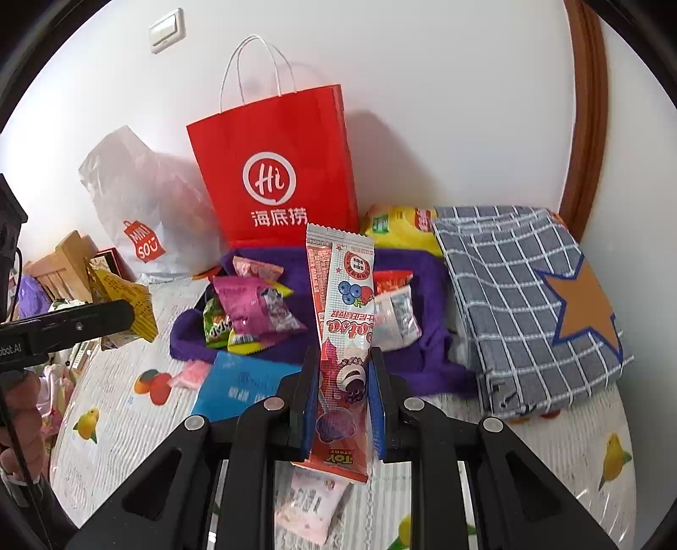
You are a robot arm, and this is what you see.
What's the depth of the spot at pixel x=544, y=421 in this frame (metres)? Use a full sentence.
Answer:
The spot at pixel x=544, y=421 appears at a camera distance of 0.193 m.
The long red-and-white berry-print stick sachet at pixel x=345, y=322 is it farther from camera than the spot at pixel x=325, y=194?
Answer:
no
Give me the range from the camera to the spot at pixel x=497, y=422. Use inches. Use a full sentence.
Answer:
Looking through the camera, the spot at pixel x=497, y=422 is about 2.5 in away.
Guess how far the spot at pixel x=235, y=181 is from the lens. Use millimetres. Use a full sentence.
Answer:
The z-distance from the camera to the spot at pixel x=235, y=181 is 345 mm.
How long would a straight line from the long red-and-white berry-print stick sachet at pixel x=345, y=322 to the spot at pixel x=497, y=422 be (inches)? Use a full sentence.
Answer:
The actual distance between the long red-and-white berry-print stick sachet at pixel x=345, y=322 and the spot at pixel x=497, y=422 is close to 2.8 in.
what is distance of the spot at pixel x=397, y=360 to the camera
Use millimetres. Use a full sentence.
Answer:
In camera coordinates, the spot at pixel x=397, y=360 has a depth of 281 mm.
